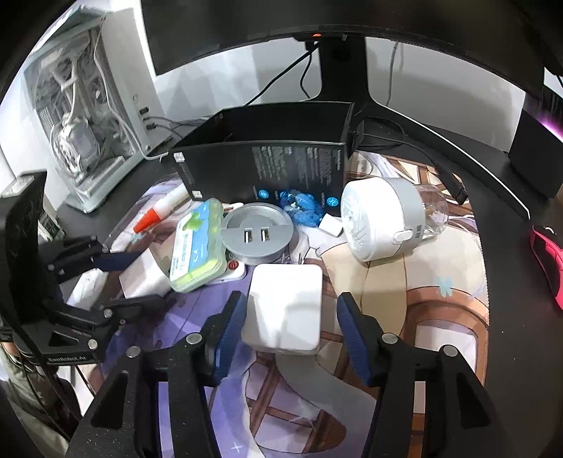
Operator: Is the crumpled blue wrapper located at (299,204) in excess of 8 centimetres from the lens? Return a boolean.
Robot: true
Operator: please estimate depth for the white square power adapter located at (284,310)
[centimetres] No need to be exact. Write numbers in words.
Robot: twelve centimetres
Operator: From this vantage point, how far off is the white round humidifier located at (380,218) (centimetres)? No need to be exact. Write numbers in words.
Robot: twelve centimetres
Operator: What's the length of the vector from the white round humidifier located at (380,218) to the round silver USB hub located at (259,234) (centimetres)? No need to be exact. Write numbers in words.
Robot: nine centimetres
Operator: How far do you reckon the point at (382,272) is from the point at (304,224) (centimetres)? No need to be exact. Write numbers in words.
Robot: eight centimetres
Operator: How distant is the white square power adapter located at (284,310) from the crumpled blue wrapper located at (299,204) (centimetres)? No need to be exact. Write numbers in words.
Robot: nine centimetres
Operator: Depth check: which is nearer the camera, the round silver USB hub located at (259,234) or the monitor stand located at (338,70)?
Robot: the round silver USB hub
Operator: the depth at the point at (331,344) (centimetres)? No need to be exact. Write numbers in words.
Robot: thirteen centimetres
